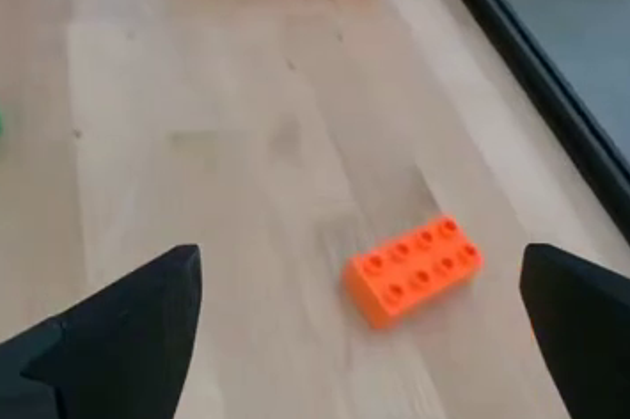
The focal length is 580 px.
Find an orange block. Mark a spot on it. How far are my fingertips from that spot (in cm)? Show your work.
Where the fingertips would meet: at (362, 265), depth ~ 10.9 cm
Orange block: at (428, 261), depth ~ 27.1 cm
Ahead = object depth - fingertip depth = 27.1 - 10.9 = 16.2 cm
Right of the fingertips ~ 4.7 cm
Down from the fingertips ~ 2.6 cm
Straight-line distance = sqrt(ahead**2 + right**2 + down**2) = sqrt(16.2**2 + 4.7**2 + 2.6**2) = 17.1 cm
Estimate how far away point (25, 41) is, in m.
0.324
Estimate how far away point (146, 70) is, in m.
0.331
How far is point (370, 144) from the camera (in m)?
0.335
